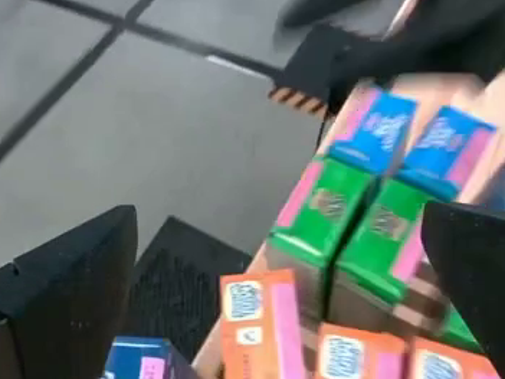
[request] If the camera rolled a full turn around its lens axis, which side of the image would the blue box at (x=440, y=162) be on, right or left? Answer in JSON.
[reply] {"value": "right"}
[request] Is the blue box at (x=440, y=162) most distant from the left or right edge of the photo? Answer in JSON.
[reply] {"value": "left"}
